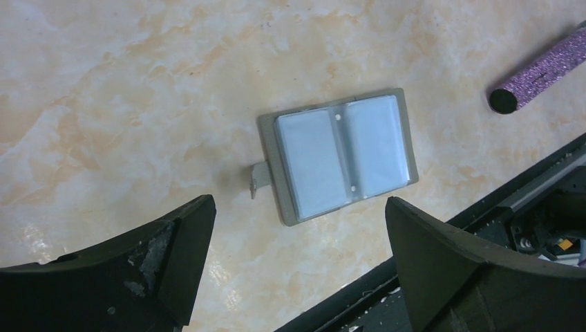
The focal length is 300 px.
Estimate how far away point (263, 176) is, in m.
0.272
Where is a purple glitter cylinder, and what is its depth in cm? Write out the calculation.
Location: (509, 97)
Opposite edges: (535, 60), (552, 83)
Size in pixels = sqrt((552 - 535)**2 + (83 - 60)**2) = 29 px
Actual size ~ 3.5 cm
Depth = focal length * actual size / size in pixels = 300 * 3.5 / 29 = 36.2 cm
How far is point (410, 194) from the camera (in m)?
0.335
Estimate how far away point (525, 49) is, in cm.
41.2
